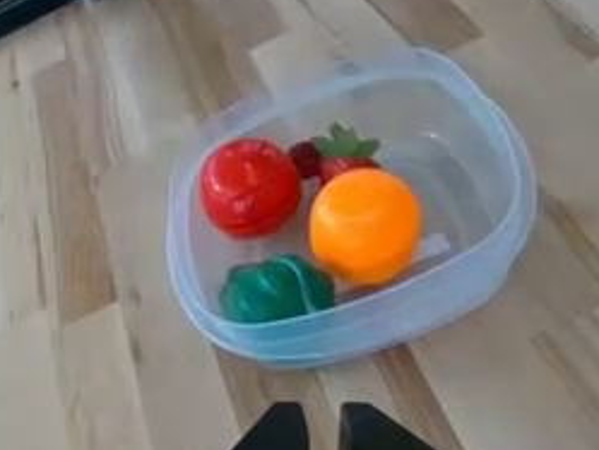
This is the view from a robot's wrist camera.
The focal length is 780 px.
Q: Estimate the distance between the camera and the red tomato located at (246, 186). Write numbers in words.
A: forty centimetres
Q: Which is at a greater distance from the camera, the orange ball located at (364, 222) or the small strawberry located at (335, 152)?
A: the small strawberry
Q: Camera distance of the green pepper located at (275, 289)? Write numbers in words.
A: thirty-five centimetres
